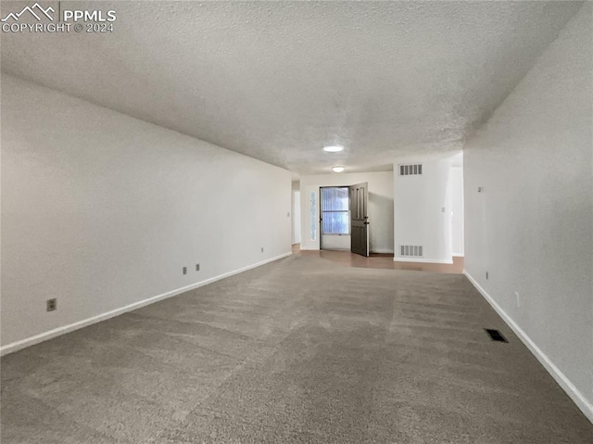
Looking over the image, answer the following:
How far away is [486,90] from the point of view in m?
2.73

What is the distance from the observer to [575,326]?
1.72 metres

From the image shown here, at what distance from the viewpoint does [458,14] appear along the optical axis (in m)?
1.65

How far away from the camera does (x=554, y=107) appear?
1949 millimetres

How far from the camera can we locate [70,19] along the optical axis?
68.2 inches

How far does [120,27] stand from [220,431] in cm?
238

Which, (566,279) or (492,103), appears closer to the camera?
(566,279)

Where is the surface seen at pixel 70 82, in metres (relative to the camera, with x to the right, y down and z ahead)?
(-1.95, -1.21, 2.52)

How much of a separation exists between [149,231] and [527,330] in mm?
4081

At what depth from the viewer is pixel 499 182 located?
123 inches

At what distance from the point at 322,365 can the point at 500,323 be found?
203 cm

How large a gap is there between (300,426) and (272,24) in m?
2.29

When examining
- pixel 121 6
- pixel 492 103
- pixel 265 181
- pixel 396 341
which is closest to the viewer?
pixel 121 6

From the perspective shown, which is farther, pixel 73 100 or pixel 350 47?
pixel 73 100

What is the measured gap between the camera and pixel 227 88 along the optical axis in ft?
8.64

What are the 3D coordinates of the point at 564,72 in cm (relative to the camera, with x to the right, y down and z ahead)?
(168, -93, 182)

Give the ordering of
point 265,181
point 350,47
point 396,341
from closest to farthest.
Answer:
point 350,47, point 396,341, point 265,181

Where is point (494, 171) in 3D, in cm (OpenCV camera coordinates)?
(228, -59, 335)

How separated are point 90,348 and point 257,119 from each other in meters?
2.83

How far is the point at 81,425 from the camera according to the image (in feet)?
5.13

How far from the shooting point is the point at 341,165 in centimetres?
704

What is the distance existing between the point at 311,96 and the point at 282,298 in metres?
2.52

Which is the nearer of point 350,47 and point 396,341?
point 350,47
